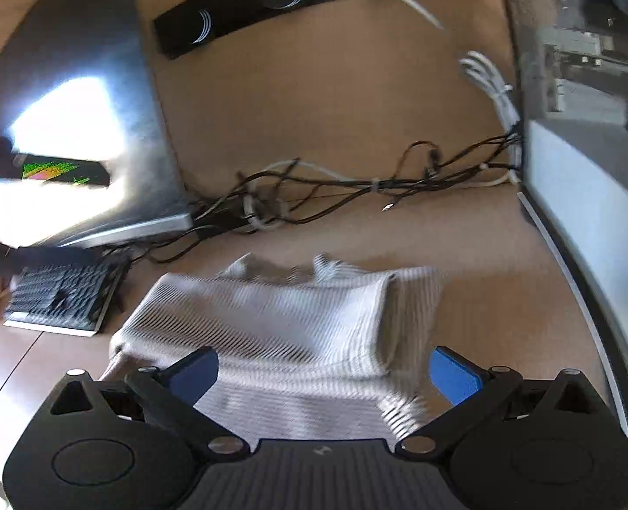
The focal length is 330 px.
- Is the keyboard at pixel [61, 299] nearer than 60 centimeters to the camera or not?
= Yep
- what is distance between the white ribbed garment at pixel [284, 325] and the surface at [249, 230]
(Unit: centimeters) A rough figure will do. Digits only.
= 25
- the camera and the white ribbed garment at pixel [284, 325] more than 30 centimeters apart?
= Nope
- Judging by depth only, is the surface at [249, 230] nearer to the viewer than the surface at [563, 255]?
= Nope
